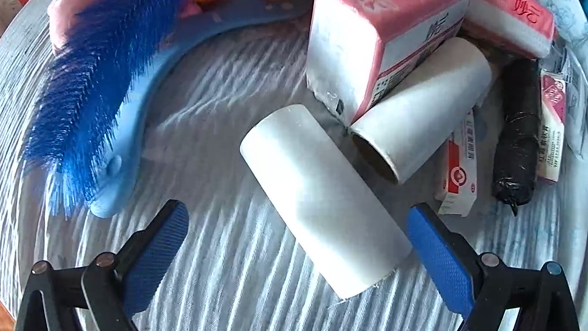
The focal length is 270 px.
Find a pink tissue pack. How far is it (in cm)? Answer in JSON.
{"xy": [379, 21], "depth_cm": 10.7}
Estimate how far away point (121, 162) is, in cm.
15.0
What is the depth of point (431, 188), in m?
0.16
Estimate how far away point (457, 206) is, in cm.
14.7
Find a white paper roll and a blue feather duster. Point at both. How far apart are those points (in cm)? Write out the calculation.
White paper roll: pixel (335, 218), depth ≈ 11.8 cm
Blue feather duster: pixel (113, 41), depth ≈ 12.7 cm
Gap in the image plane ≈ 15.8 cm
Depth gap = 12.7 − 11.8 = 0.9 cm
Total distance = √(gap in the image plane² + depth gap²) = √(15.8² + 0.9²) = 15.8 cm
